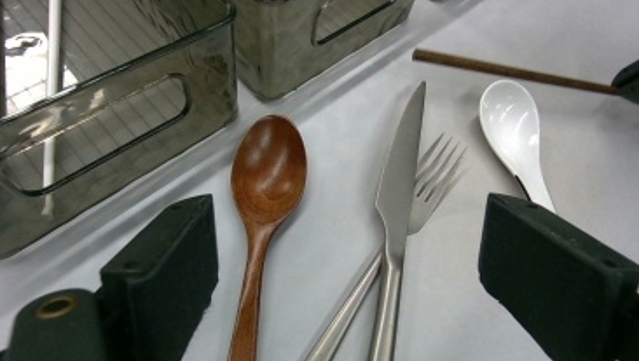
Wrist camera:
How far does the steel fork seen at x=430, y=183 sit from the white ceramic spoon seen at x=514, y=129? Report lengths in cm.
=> about 7.9cm
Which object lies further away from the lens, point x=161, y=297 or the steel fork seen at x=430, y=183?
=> the steel fork seen at x=430, y=183
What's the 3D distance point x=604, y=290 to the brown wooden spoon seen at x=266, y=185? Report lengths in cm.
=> about 16.1cm
